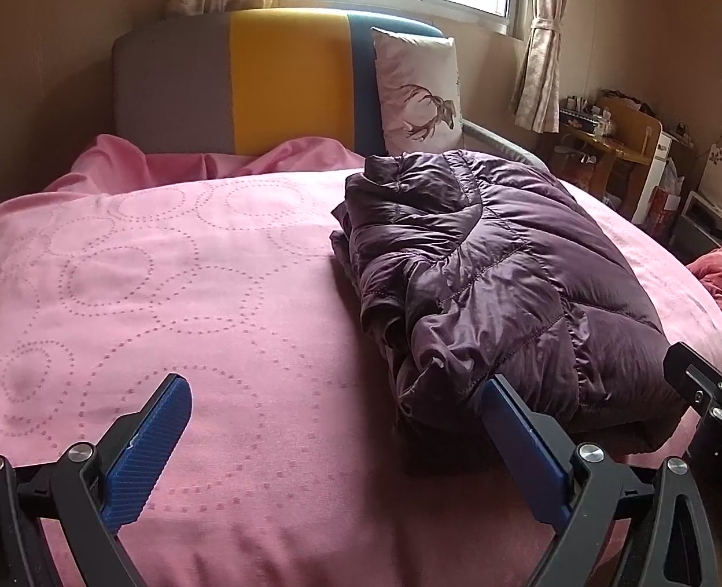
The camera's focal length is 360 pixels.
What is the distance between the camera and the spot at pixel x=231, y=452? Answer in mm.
185 millimeters
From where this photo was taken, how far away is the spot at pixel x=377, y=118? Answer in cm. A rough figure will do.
108 centimeters
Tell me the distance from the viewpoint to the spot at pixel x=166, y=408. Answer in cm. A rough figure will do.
9 centimeters
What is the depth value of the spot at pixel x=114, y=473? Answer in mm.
60 millimeters
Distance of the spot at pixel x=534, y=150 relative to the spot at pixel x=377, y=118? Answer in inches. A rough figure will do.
45 inches
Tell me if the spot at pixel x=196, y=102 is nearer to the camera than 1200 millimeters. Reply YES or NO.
YES
